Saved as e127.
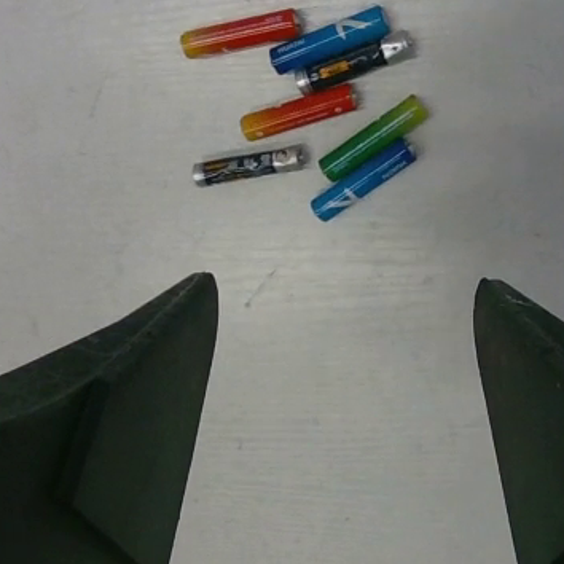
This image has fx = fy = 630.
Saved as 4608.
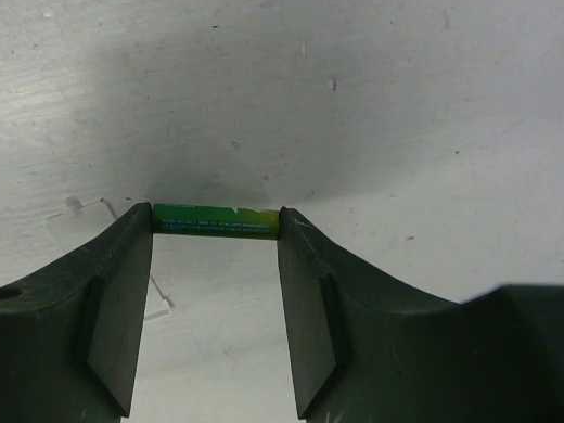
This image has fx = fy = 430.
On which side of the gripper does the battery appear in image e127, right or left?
right
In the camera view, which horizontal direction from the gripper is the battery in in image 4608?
left
